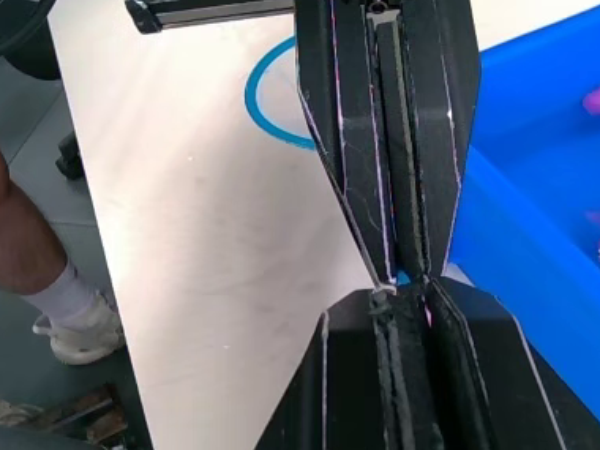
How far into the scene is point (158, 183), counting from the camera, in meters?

0.369

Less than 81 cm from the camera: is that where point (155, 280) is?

Yes

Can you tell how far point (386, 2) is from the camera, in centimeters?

12.5

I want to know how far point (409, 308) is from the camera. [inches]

3.2

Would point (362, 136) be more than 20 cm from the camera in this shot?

No

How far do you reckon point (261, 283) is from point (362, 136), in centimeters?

21.0

